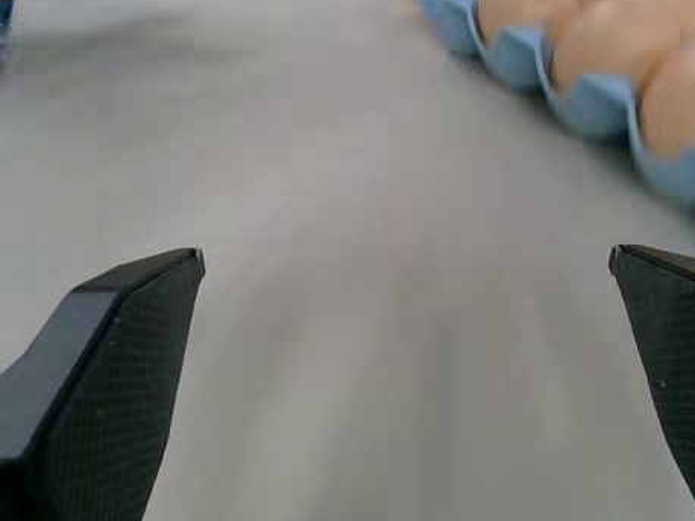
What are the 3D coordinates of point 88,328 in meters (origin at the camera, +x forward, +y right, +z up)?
(0.070, -0.029, -0.008)

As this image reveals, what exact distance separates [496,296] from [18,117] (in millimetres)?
204

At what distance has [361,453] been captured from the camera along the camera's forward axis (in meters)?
0.132

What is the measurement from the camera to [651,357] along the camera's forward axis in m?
0.089

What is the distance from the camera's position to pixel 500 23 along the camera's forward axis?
234mm

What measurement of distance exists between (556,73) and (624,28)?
0.028 m

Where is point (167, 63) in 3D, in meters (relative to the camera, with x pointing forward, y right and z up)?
(0.285, -0.086, 0.095)

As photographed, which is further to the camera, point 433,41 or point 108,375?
point 433,41

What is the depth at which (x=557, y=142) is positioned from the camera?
0.228 metres

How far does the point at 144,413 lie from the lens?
0.255 ft

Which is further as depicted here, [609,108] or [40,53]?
[40,53]

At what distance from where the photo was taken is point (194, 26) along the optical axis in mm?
319

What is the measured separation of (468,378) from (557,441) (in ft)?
0.082

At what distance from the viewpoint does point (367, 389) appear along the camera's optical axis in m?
0.144

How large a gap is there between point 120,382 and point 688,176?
6.73 inches

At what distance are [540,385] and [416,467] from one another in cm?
3.6

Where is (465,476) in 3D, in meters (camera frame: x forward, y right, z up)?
(0.126, 0.025, -0.045)

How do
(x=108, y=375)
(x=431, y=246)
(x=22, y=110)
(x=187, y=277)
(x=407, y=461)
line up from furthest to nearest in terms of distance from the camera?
(x=22, y=110) → (x=431, y=246) → (x=407, y=461) → (x=187, y=277) → (x=108, y=375)

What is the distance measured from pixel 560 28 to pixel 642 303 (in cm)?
17.5

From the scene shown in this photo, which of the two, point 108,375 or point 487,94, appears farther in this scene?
point 487,94

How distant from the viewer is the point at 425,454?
13.1 centimetres

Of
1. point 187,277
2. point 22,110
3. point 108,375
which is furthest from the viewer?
point 22,110

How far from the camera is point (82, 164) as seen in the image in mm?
222
